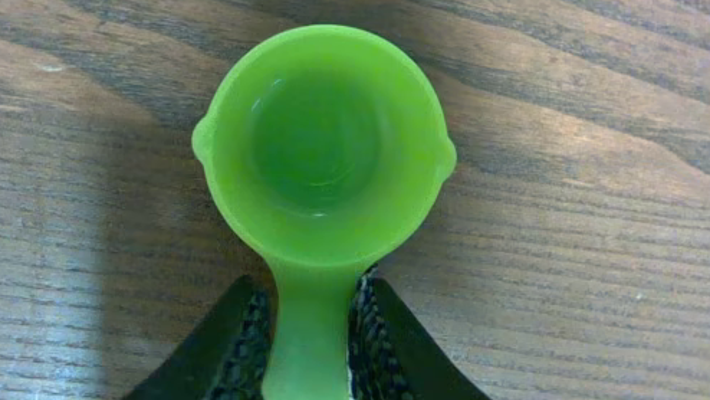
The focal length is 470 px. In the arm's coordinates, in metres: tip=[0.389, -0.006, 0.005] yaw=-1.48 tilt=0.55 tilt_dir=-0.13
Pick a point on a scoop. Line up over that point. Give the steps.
Scoop: at (326, 150)
Going straight down, the gripper lands at: (308, 308)
Offset right in the picture ~ 0.004 m
Offset up in the picture ~ 0.033 m
Picture right, in the arm's axes = (cos(yaw), sin(yaw)) = (cos(-1.48), sin(-1.48)) = (0.091, -0.996)
Picture up, in the arm's axes = (-sin(yaw), cos(yaw)) = (0.996, 0.091)
Move = offset right * picture right + offset up * picture up = 0.004 * (0.091, -0.996) + 0.033 * (0.996, 0.091) = (0.033, -0.001) m
Target = tip + move = (0.389, -0.006) + (0.033, -0.001) = (0.422, -0.007) m
Length of the move = sqrt(0.033**2 + (-0.001)**2) = 0.033 m
Lined up already (within 0.02 m)? 0.033 >= 0.02, so no
